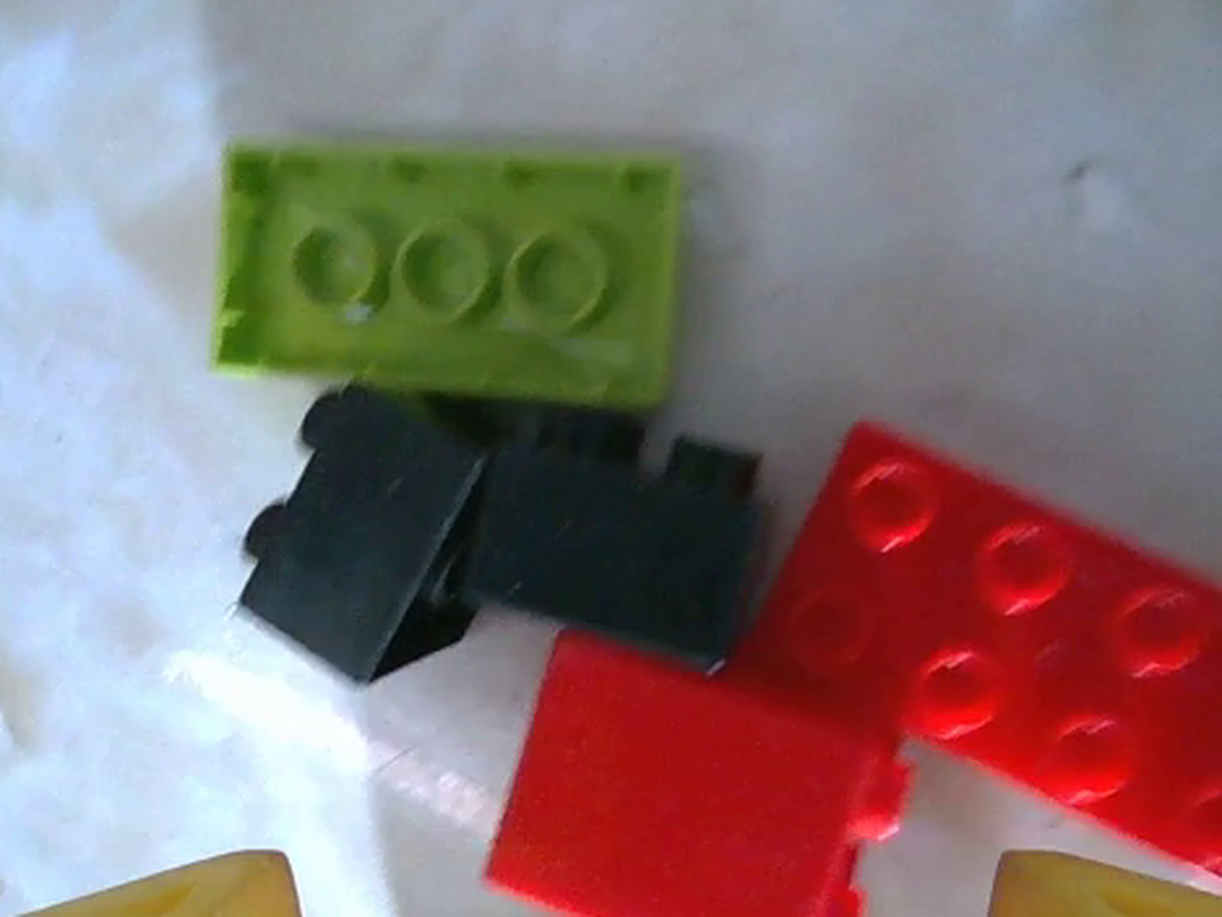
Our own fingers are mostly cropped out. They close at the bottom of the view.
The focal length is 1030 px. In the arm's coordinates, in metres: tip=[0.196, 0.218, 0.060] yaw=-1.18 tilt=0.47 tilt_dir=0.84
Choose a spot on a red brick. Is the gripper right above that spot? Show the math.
Red brick: pixel (691, 806)
Where the gripper would land: (685, 826)
Offset right in the image ≈ 0.001 m
Offset up in the image ≈ 0.003 m
Image right, in the arm's axes = (cos(yaw), sin(yaw)) = (cos(-1.18), sin(-1.18)) = (0.381, -0.925)
Image up, in the arm's axes = (-sin(yaw), cos(yaw)) = (0.925, 0.381)
Move = offset right · image right + offset up · image up = 0.001 · (0.381, -0.925) + 0.003 · (0.925, 0.381) = (0.003, 0.000) m
Goal = tip + move = (0.196, 0.218) + (0.003, 0.000) = (0.199, 0.218) m
Length of the move = √(0.003² + 0.000²) = 0.003 m
Lined up (within 0.02 m)? 0.003 < 0.02, so yes
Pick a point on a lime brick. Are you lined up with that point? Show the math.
Lime brick: pixel (449, 272)
Where the gripper would land: (685, 826)
Offset right in the image ≈ -0.035 m
Offset up in the image ≈ 0.066 m
Image right, in the arm's axes = (cos(yaw), sin(yaw)) = (cos(-1.18), sin(-1.18)) = (0.381, -0.925)
Image up, in the arm's axes = (-sin(yaw), cos(yaw)) = (0.925, 0.381)
Move = offset right · image right + offset up · image up = -0.035 · (0.381, -0.925) + 0.066 · (0.925, 0.381) = (0.048, 0.058) m
Goal = tip + move = (0.196, 0.218) + (0.048, 0.058) = (0.244, 0.276) m
Length of the move = √(0.048² + 0.058²) = 0.075 m
Lined up (within 0.02 m)? 0.075 ≥ 0.02, so no
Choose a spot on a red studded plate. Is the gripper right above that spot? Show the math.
Red studded plate: pixel (1056, 636)
Where the gripper would land: (685, 826)
Offset right in the image ≈ 0.040 m
Offset up in the image ≈ 0.021 m
Image right, in the arm's axes = (cos(yaw), sin(yaw)) = (cos(-1.18), sin(-1.18)) = (0.381, -0.925)
Image up, in the arm's axes = (-sin(yaw), cos(yaw)) = (0.925, 0.381)
Move = offset right · image right + offset up · image up = 0.040 · (0.381, -0.925) + 0.021 · (0.925, 0.381) = (0.035, -0.029) m
Goal = tip + move = (0.196, 0.218) + (0.035, -0.029) = (0.231, 0.189) m
Length of the move = √(0.035² + (-0.029)²) = 0.045 m
Lined up (within 0.02 m)? 0.045 ≥ 0.02, so no
